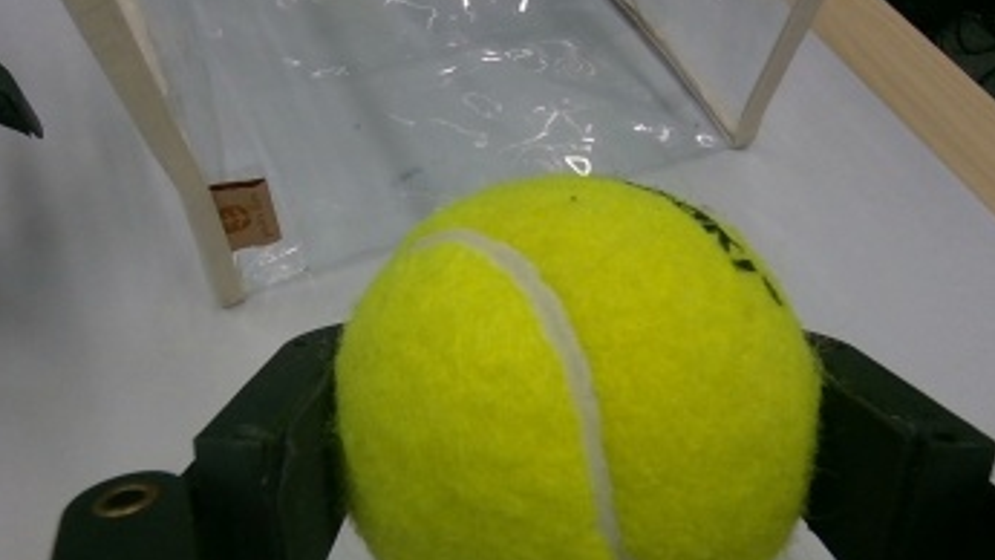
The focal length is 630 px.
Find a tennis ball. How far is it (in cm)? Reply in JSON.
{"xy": [581, 382], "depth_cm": 6.2}
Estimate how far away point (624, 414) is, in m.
0.062
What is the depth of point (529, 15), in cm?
33.7
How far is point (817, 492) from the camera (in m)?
0.086
